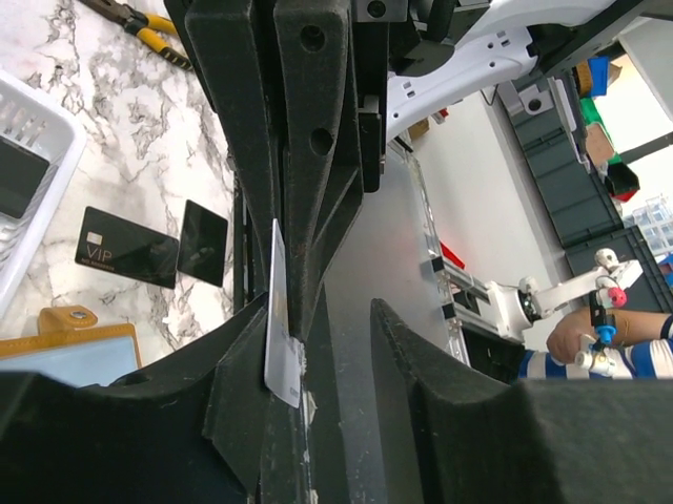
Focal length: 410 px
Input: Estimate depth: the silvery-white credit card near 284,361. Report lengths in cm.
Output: About 15.3 cm from the camera.
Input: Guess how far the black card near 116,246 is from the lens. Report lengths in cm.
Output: 34.4 cm from the camera.
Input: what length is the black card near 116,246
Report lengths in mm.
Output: About 83 mm, I think.
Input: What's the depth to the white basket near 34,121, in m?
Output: It's 0.304 m away.
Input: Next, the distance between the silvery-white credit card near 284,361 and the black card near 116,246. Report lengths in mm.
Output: 259 mm or so.
